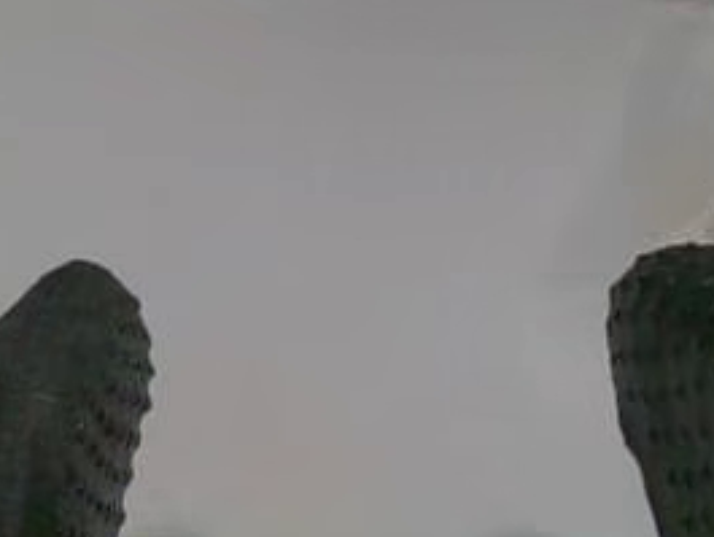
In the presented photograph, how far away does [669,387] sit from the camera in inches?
3.64

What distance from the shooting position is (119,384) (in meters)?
0.09

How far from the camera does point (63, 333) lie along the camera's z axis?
0.08 metres

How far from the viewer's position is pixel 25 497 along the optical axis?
67mm

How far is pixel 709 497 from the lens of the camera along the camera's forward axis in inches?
3.31

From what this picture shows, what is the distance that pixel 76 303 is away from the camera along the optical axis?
3.57 inches

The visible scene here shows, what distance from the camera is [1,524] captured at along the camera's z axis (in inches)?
2.58

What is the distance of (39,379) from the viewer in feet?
0.25
